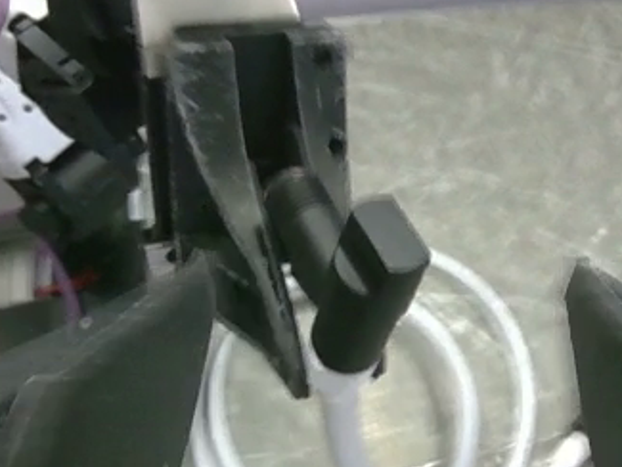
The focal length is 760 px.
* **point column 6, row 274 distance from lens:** 68.8 centimeters
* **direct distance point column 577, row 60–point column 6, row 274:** 64.6 centimeters
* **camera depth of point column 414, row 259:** 19.9 centimeters
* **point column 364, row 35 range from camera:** 86.1 centimeters
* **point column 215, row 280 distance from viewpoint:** 28.6 centimeters
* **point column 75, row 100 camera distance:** 39.1 centimeters
